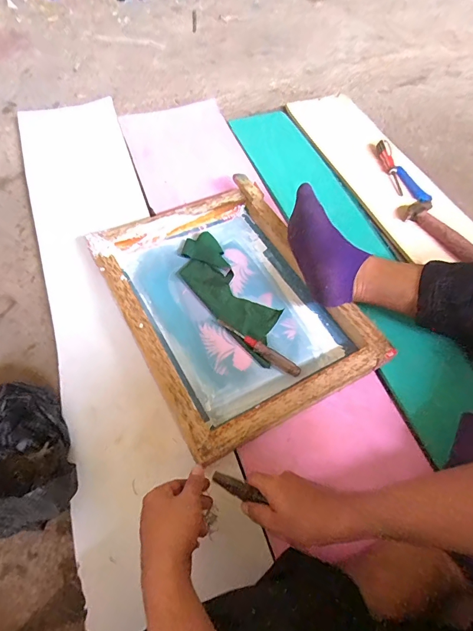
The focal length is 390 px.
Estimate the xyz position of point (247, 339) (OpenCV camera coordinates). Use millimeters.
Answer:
(19, 42, 664)

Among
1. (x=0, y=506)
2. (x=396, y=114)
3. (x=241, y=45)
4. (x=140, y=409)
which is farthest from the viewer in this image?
(x=241, y=45)

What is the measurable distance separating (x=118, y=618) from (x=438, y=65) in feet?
5.130

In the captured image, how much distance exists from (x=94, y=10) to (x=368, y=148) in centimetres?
110.0

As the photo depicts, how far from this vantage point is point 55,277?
73.0 cm

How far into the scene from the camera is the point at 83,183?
865 mm

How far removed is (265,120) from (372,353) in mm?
652

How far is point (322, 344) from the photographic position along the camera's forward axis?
0.683m

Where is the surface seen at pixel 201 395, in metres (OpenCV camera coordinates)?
(-0.057, 0.129, 0.624)

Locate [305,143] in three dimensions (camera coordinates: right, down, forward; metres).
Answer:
(0.169, -0.421, 0.942)

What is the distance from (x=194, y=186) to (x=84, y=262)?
0.311 meters

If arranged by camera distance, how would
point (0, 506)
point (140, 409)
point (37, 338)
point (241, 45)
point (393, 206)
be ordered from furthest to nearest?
point (241, 45), point (393, 206), point (37, 338), point (140, 409), point (0, 506)

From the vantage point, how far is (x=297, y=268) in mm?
750

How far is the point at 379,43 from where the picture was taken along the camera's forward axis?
1230mm

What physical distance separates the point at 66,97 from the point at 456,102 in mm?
1123

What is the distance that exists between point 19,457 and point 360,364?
517 millimetres

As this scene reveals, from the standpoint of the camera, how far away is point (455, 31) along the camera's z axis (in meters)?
1.241

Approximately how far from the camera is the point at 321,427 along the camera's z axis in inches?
24.39

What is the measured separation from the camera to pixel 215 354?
2.191ft

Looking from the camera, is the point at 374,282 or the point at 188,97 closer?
the point at 374,282

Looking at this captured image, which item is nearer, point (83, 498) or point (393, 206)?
point (83, 498)

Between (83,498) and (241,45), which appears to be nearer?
(83,498)

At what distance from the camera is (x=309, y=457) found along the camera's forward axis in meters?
0.603
